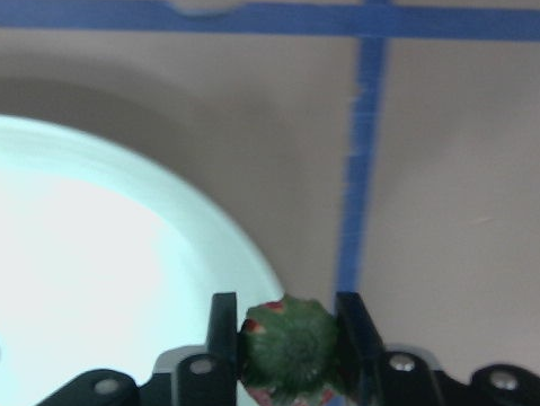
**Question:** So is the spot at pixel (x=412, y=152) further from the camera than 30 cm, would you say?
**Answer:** no

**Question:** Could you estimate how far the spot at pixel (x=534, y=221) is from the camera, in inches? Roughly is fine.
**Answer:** roughly 8 in

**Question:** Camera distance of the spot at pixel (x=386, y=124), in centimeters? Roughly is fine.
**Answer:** roughly 18 cm

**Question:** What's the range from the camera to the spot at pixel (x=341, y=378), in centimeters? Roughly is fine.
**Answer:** roughly 14 cm

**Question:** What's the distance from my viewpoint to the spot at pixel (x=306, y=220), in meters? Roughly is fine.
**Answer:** roughly 0.19 m

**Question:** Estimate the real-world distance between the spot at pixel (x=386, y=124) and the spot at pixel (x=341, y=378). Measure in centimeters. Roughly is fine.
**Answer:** roughly 8 cm

